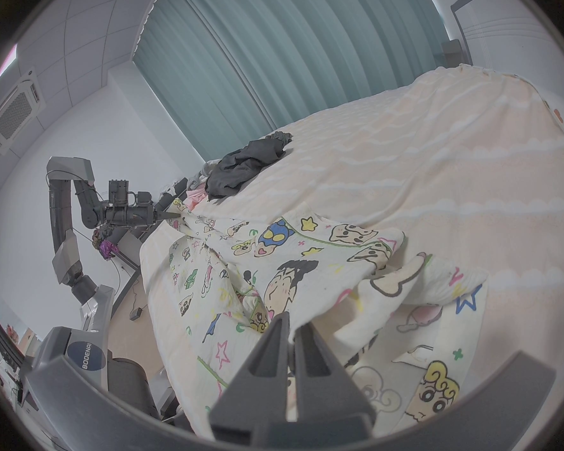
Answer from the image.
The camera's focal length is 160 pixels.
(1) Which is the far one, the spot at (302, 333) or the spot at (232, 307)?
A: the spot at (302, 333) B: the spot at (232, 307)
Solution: B
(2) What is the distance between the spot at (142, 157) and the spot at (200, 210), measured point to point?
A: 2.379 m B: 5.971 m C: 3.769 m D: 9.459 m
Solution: A
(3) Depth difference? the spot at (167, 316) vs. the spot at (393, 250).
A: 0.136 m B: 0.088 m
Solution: A
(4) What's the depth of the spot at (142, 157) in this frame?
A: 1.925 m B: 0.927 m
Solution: A
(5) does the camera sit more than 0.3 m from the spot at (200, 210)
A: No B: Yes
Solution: B
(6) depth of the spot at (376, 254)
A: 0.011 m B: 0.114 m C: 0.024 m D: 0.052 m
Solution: B
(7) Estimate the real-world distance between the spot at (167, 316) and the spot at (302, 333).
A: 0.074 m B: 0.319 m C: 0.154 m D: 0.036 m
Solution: B
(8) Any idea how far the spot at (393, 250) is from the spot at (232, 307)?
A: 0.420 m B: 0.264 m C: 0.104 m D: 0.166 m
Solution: D
